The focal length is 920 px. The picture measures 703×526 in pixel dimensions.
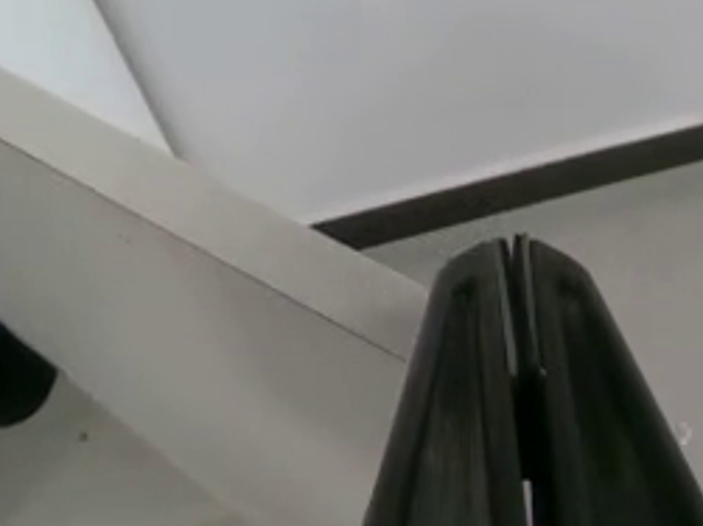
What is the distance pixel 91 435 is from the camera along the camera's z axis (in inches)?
34.06

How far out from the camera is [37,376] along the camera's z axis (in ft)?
2.12

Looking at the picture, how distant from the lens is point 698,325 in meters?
1.02

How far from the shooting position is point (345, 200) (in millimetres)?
1058
